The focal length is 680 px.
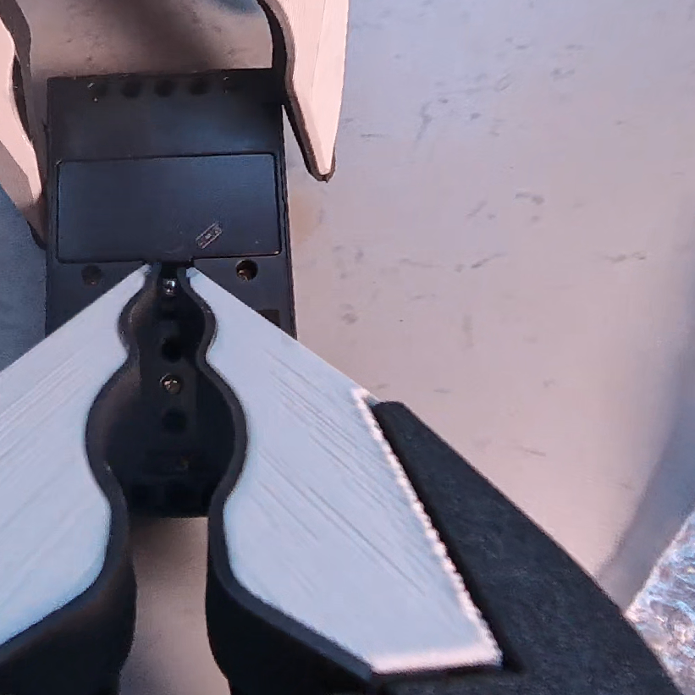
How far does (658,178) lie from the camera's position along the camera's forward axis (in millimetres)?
206

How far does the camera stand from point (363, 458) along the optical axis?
9.1 cm

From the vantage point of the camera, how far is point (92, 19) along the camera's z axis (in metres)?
0.182

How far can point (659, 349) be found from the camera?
19.6cm

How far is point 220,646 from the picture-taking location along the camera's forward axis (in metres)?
0.075

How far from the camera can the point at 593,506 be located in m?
0.184

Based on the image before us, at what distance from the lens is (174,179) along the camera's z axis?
0.156 metres
